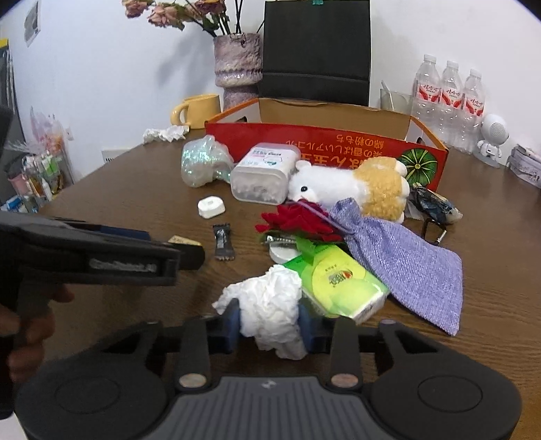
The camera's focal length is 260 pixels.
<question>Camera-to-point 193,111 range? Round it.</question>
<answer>57 cm</answer>
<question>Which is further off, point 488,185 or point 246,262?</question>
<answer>point 488,185</answer>
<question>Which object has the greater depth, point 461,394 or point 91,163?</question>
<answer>point 91,163</answer>
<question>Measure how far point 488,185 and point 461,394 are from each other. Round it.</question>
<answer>50 cm</answer>
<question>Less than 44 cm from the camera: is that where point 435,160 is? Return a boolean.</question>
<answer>true</answer>
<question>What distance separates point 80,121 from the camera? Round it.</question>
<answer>109 cm</answer>
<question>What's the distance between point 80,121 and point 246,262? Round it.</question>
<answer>149 cm</answer>
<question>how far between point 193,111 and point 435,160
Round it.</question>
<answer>53 cm</answer>
